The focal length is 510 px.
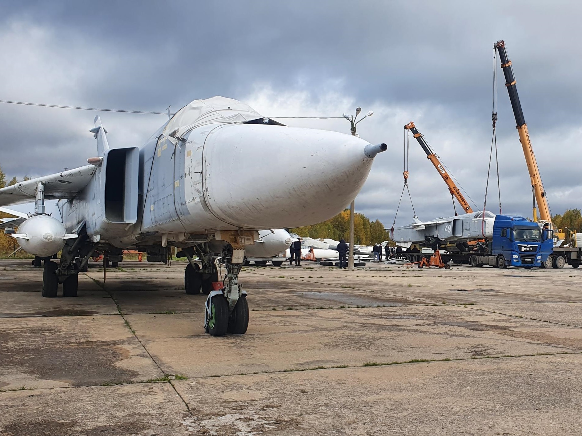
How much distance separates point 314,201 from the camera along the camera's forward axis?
4303mm

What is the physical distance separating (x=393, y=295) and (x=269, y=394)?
816 cm

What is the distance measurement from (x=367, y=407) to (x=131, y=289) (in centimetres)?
927

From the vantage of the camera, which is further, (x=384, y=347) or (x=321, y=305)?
(x=321, y=305)

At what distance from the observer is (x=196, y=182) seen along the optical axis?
5.15 meters

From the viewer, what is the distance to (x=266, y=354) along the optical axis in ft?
15.5

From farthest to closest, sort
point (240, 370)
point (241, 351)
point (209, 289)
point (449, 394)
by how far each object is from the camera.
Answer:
point (209, 289), point (241, 351), point (240, 370), point (449, 394)

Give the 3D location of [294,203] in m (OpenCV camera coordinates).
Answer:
(0.03, -0.13, 4.32)

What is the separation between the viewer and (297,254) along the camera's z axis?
95.4 ft

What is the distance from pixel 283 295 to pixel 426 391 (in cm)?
754

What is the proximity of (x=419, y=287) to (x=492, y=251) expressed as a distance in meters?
17.4

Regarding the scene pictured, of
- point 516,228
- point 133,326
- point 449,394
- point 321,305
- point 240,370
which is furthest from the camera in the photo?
point 516,228

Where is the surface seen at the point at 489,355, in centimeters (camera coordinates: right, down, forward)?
(184, 127, 478)

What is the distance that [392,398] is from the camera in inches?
131

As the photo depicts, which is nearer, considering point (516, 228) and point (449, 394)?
point (449, 394)

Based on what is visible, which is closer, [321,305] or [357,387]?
[357,387]

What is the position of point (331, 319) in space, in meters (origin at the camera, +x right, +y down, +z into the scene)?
(0.58, 1.43, 7.30)

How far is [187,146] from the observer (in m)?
5.55

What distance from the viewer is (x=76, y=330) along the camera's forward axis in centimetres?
595

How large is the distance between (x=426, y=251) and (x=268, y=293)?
27.5m

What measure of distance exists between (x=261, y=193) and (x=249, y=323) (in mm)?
2886

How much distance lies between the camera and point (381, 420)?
114 inches

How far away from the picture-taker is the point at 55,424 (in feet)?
9.08
